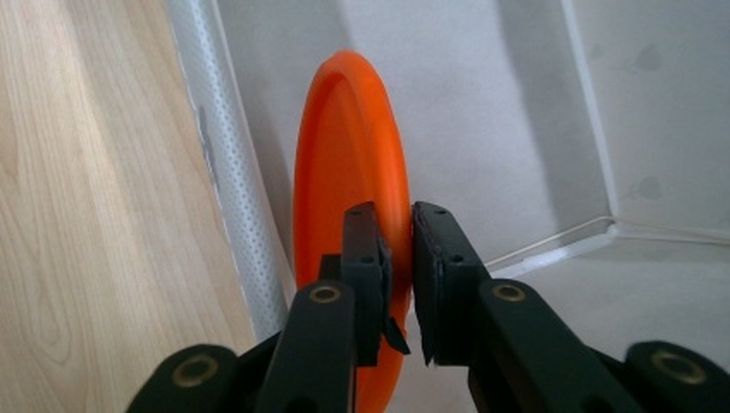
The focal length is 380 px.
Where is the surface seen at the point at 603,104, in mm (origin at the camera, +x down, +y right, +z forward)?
(-80, 188, 292)

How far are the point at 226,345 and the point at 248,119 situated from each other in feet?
0.506

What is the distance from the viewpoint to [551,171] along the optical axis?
29.4cm

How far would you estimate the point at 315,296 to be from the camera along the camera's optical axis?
0.228 ft

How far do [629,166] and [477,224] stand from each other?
0.412 feet

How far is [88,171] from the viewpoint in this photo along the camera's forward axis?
0.236m

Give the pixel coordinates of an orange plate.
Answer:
(348, 172)

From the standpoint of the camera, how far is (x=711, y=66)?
0.726ft

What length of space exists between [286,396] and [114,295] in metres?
0.247

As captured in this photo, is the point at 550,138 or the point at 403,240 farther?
the point at 550,138

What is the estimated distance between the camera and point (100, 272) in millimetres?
238

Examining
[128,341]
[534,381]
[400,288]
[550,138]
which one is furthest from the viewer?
[550,138]

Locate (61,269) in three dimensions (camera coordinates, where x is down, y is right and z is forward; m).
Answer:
(0.040, -0.190, 0.233)

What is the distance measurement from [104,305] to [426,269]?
9.61 inches

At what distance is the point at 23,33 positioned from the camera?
0.229 metres

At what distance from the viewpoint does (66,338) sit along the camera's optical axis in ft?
0.771

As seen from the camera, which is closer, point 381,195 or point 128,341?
point 381,195

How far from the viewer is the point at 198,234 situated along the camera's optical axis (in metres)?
0.249
